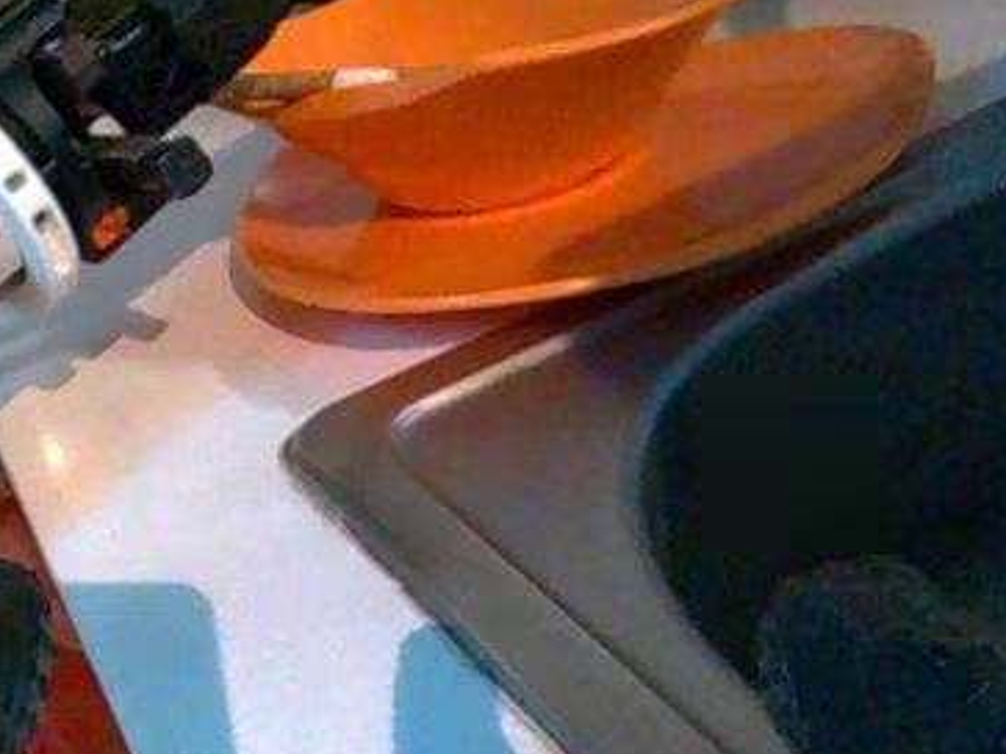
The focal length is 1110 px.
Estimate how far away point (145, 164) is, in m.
0.27
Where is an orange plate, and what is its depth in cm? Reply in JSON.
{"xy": [774, 126], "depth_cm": 33.6}
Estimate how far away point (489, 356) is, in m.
0.28
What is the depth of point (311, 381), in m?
0.30
